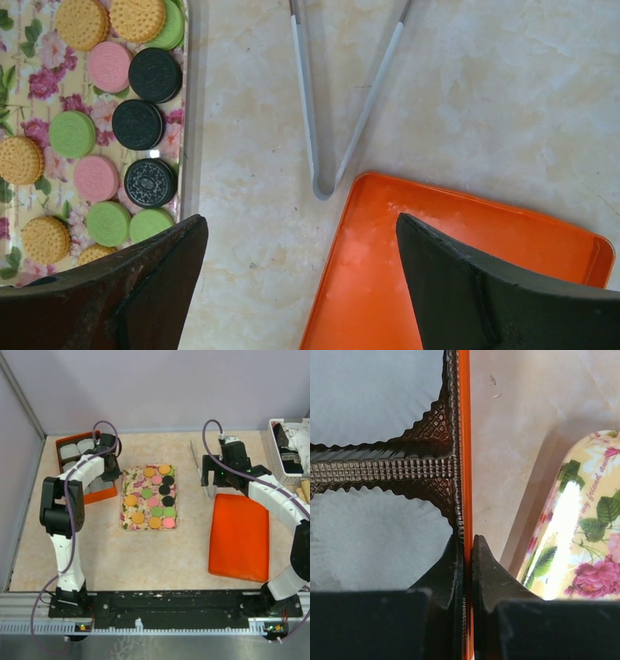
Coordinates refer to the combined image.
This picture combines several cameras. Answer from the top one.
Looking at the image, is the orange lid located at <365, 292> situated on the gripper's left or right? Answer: Going by the photo, right.
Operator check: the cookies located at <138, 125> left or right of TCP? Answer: Left for the cookies located at <138, 125>.
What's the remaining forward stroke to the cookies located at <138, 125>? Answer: 13.5 centimeters from the fingertips.
